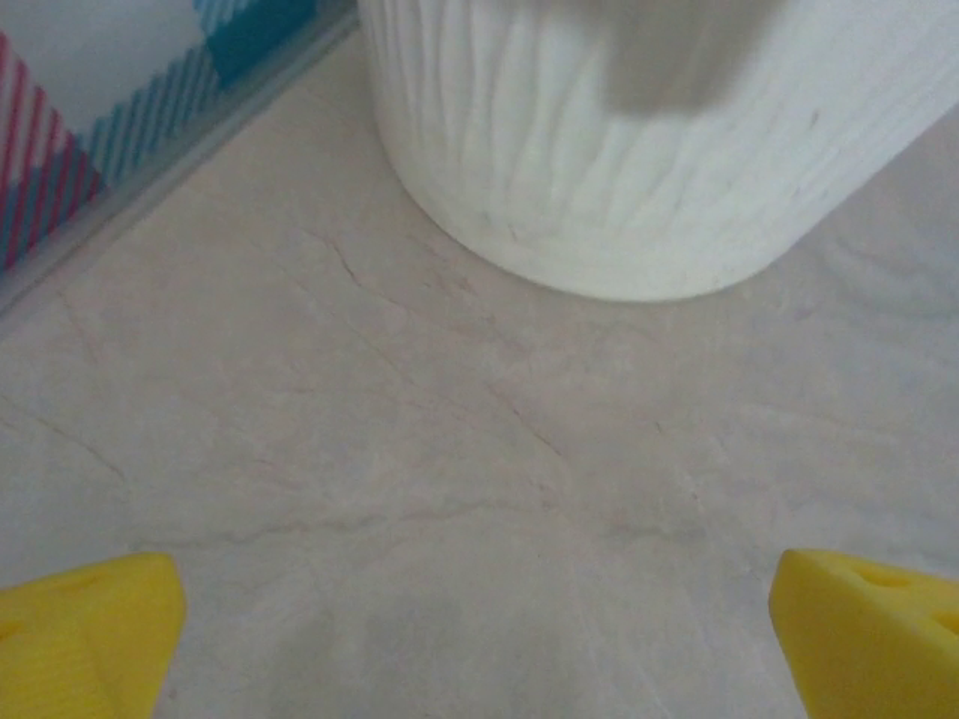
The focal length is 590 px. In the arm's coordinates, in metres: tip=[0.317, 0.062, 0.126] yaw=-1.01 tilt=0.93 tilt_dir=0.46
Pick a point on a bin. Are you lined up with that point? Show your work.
Bin: pixel (630, 150)
Spot straight below the gripper: (433, 623)
Offset right in the picture ≈ 0.047 m
Offset up in the picture ≈ 0.116 m
Picture right, in the arm's axes = (cos(yaw), sin(yaw)) = (cos(-1.01), sin(-1.01)) = (0.532, -0.847)
Picture up, in the arm's axes = (-sin(yaw), cos(yaw)) = (0.847, 0.532)
Move = offset right * picture right + offset up * picture up = 0.047 * (0.532, -0.847) + 0.116 * (0.847, 0.532) = (0.123, 0.022) m
Target = tip + move = (0.317, 0.062) + (0.123, 0.022) = (0.440, 0.084) m
Distance to move = sqrt(0.123^2 + 0.022^2) = 0.125 m
Lined up (within 0.02 m)? 0.125 >= 0.02, so no
